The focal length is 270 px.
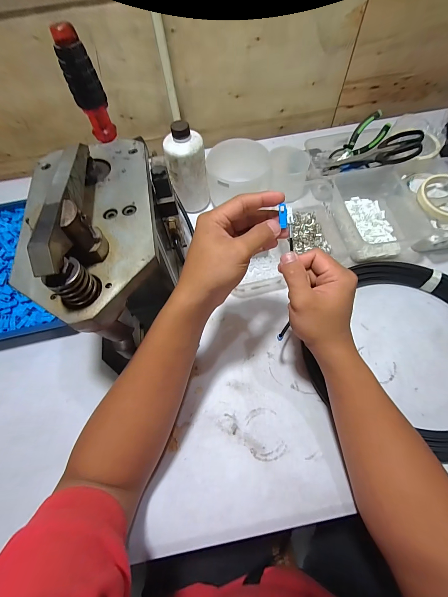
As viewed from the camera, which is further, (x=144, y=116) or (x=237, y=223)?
(x=144, y=116)

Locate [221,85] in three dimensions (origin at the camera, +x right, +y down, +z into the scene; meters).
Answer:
(-0.007, -0.530, 0.661)

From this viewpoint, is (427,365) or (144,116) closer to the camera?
(427,365)

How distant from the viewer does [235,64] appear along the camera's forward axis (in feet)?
2.07

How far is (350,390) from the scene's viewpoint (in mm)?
290

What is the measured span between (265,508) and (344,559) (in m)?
0.23

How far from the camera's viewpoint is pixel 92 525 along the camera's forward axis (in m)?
0.23

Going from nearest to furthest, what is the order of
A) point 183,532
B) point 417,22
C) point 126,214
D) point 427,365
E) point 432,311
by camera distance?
point 126,214, point 183,532, point 427,365, point 432,311, point 417,22

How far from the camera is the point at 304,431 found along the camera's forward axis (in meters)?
0.37

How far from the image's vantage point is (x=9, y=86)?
58.5cm

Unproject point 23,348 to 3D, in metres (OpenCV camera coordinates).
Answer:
(-0.334, 0.084, 0.442)

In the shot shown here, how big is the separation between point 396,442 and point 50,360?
1.608ft

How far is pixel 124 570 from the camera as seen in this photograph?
0.745ft

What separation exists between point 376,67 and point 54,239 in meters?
0.91

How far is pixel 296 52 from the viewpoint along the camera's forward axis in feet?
2.08

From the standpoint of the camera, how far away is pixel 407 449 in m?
0.28

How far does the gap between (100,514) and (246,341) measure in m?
0.28

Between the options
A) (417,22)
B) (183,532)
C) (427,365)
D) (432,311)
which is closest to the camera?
(183,532)

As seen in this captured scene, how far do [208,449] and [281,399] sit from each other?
0.12 meters

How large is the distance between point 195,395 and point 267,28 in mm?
779

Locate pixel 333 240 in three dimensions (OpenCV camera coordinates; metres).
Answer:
(0.213, -0.113, 0.518)

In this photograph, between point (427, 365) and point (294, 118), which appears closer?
point (427, 365)

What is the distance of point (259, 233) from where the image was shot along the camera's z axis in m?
0.27
